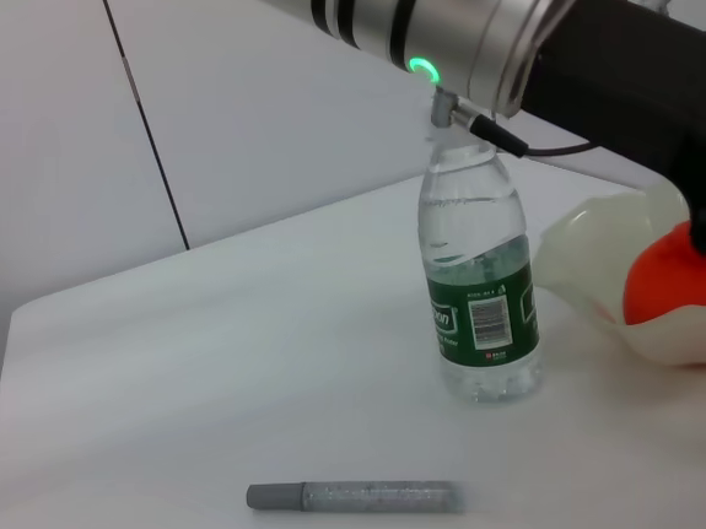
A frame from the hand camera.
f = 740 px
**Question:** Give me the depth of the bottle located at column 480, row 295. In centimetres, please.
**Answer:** Approximately 41 centimetres

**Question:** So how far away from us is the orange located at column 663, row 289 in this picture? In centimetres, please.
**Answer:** Approximately 43 centimetres

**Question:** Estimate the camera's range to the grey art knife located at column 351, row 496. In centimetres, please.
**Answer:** Approximately 38 centimetres

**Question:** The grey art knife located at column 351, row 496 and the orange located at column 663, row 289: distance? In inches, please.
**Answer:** Approximately 8 inches

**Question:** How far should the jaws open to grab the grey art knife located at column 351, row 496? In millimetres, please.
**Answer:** Approximately 15 millimetres

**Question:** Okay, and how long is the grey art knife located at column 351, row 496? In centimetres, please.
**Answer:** Approximately 11 centimetres

